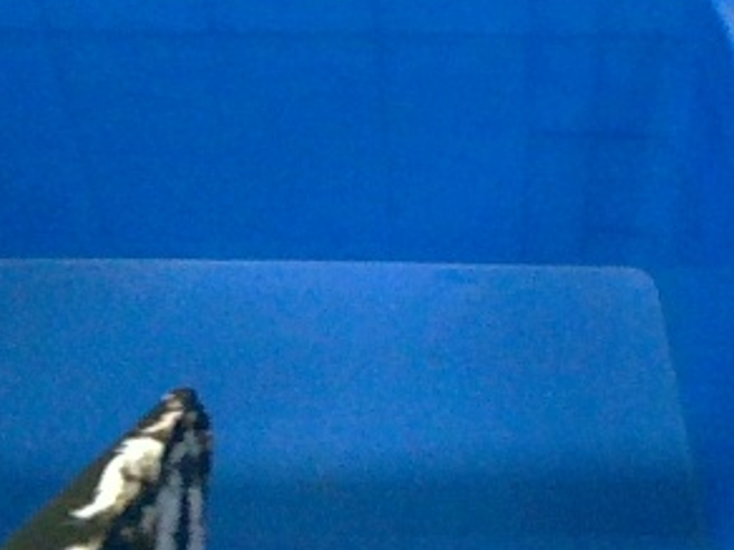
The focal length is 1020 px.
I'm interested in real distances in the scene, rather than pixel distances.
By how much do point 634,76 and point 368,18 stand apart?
0.11 meters

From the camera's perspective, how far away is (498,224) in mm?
475

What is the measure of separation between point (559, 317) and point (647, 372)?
49mm

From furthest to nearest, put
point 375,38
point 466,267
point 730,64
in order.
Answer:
point 466,267 → point 375,38 → point 730,64

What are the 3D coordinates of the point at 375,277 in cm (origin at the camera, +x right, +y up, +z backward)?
(0.5, -0.1, -49.1)

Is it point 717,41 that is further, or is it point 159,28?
point 159,28

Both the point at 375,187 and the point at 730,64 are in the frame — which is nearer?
the point at 730,64

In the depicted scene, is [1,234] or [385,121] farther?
[1,234]

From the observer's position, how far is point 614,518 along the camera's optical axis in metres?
0.39

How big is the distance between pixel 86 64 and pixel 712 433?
29.8 centimetres

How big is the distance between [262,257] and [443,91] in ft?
0.43

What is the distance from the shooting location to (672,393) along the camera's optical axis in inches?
16.84

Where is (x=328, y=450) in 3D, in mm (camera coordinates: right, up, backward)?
(-15, -71, -426)

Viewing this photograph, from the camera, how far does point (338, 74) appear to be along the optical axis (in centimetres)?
43.1

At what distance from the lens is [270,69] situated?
434mm

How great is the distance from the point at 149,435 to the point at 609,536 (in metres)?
0.32

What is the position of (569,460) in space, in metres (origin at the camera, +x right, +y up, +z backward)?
(0.082, -0.075, -0.410)

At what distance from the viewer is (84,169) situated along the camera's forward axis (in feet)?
1.58

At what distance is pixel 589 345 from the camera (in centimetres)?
45.1

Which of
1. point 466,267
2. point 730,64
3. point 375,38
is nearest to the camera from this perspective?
point 730,64

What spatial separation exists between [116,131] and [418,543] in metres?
0.22

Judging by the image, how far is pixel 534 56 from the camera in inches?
16.29

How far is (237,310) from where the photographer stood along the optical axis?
1.588 ft
